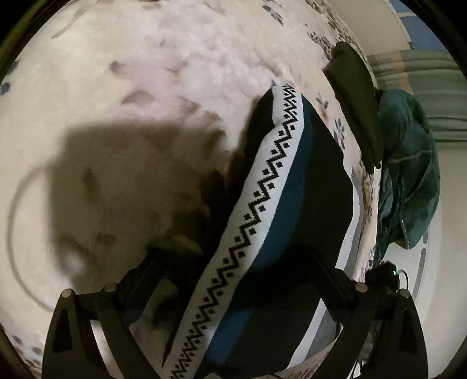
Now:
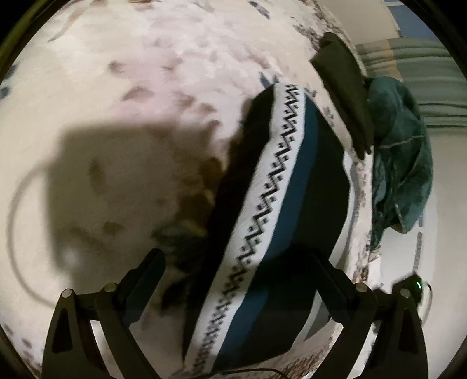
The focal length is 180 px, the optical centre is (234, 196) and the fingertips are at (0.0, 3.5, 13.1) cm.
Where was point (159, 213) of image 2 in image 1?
[152, 227]
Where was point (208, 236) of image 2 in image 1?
[203, 252]
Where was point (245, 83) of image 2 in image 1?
[254, 91]
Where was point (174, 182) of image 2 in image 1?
[170, 195]
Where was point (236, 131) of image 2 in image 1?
[240, 142]
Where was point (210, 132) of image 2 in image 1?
[213, 143]
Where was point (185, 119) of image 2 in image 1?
[187, 127]
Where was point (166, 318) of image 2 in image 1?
[157, 331]
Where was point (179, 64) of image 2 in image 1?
[184, 68]
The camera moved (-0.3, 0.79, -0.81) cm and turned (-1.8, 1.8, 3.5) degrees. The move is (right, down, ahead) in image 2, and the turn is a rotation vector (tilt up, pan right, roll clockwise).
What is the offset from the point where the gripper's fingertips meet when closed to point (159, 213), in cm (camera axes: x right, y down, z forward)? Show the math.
Match in image 1: (152, 227)
Lens distortion: small
With the camera's turn undone = (152, 227) rotated by (1.8, -1.8, -3.5) degrees = (147, 227)
Parallax in y = 227 - 213 = 14 px
Pixels from centre = 227 - 196 = 31 px
Depth = (focal length * move down - pixels from centre * move ahead) / parallax = (180 * 0.79 - 31 * (-0.81)) / 14 = (142.2 - (-25.11)) / 14 = 167.31 / 14 = 12.0 cm
Right of the camera: about -5.3 cm
Down from the camera: about 1.2 cm
From the fingertips = (right, down, depth) - fingertips = (-5.3, 1.2, 12.0) - (0.0, 3.5, 13.1) = (-5.3, -2.3, -1.1) cm
If I closed now, would that point be between the fingertips? no
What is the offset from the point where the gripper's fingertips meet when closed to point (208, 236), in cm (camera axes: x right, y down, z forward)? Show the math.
Match in image 1: (203, 252)
Lens distortion: too large to triangulate
Estimated depth: about 13.4 cm
Right of the camera = (x - centre x) * depth / focal length = (208 - 234) * 13.4 / 180 = -1.9 cm
Down from the camera = (y - centre y) * depth / focal length = (236 - 196) * 13.4 / 180 = 3.0 cm
From the fingertips = (right, down, depth) - fingertips = (-1.9, 3.0, 13.4) - (0.0, 3.5, 13.1) = (-1.9, -0.5, 0.3) cm
If I closed now, would that point be between the fingertips? yes
